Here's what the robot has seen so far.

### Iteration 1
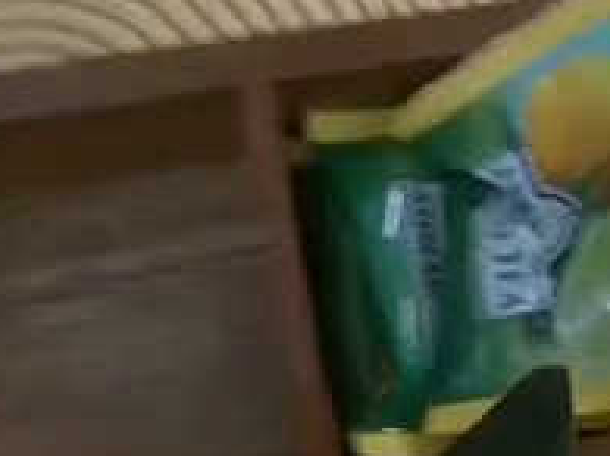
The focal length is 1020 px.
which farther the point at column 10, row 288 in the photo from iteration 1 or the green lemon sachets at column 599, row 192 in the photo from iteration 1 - the point at column 10, row 288 in the photo from iteration 1

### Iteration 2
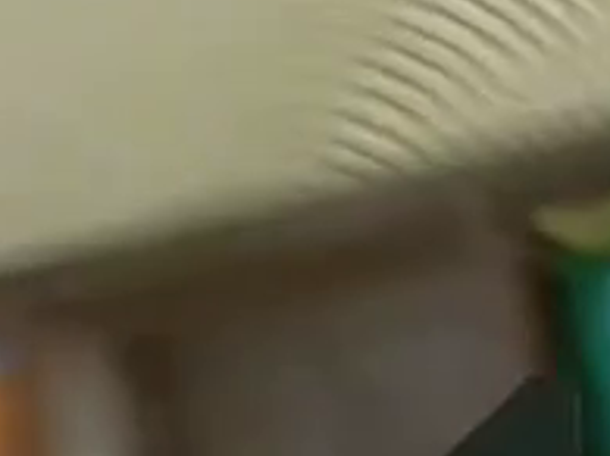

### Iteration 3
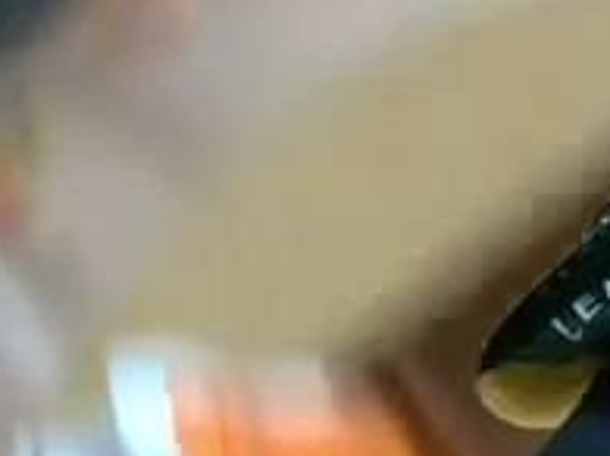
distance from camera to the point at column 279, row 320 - 335 mm
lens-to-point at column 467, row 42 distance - 379 mm
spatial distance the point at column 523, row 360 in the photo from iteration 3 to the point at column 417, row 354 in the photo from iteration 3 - 142 mm

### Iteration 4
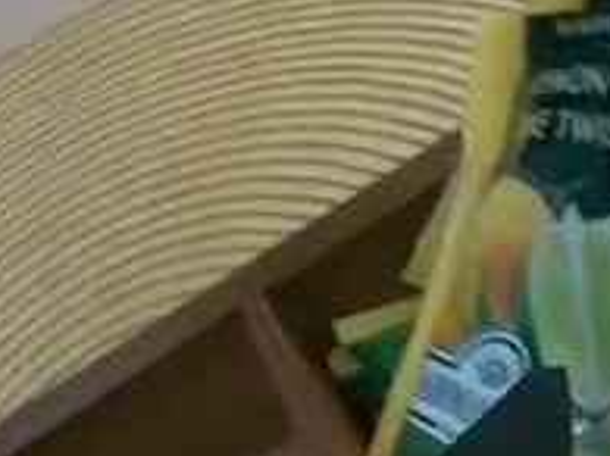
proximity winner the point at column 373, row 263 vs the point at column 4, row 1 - the point at column 373, row 263
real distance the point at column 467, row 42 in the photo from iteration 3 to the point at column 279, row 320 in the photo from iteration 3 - 127 mm
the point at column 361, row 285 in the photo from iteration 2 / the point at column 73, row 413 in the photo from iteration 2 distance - 58 mm

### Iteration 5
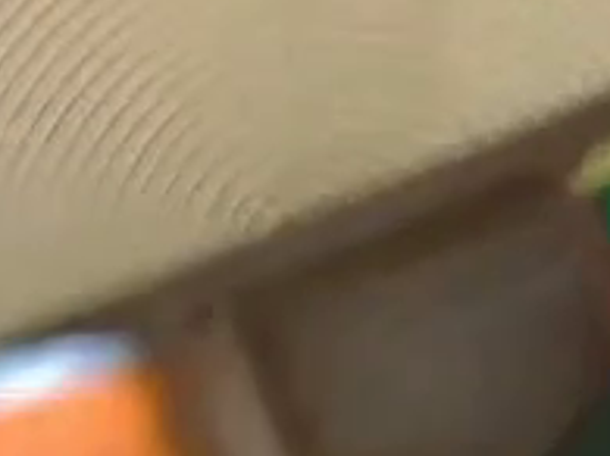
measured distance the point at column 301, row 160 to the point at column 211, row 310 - 44 mm
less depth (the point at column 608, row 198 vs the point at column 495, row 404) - the point at column 608, row 198

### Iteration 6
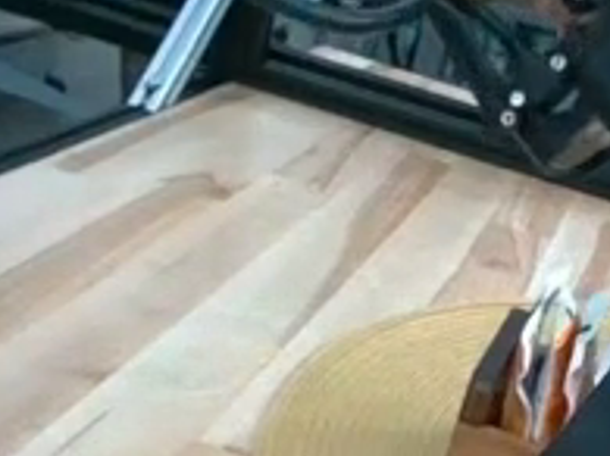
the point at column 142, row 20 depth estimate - 838 mm
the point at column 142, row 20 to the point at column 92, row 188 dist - 290 mm
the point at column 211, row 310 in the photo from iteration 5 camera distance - 236 mm
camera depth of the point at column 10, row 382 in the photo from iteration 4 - 275 mm
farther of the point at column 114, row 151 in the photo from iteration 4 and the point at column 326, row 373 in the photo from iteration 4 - the point at column 114, row 151 in the photo from iteration 4
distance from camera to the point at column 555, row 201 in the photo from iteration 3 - 304 mm
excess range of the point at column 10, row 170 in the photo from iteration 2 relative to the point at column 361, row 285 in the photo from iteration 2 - 43 mm
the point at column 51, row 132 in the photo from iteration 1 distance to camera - 187 mm
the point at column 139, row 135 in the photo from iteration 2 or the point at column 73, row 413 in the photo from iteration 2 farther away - the point at column 139, row 135 in the photo from iteration 2
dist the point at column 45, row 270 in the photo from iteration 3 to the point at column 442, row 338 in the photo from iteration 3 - 213 mm
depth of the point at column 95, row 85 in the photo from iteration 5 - 270 mm
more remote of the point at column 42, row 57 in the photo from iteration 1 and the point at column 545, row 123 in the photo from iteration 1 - the point at column 42, row 57 in the photo from iteration 1
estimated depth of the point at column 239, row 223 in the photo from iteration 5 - 255 mm
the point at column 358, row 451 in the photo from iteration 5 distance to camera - 225 mm
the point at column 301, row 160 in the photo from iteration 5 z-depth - 255 mm
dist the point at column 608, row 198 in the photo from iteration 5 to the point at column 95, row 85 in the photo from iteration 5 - 135 mm
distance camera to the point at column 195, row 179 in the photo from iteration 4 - 289 mm
